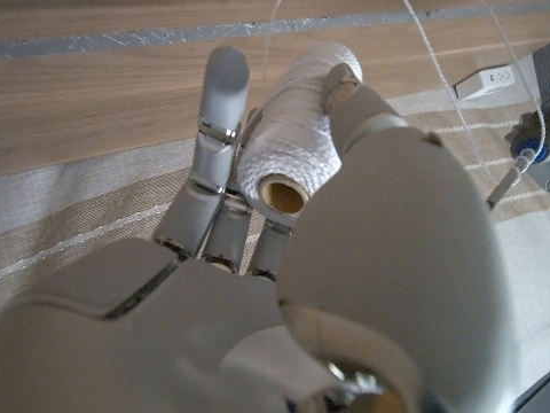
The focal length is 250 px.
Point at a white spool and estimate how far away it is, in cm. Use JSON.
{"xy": [290, 160], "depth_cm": 10.0}
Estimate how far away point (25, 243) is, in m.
0.383
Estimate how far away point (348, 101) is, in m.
0.092
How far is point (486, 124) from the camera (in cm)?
73.3
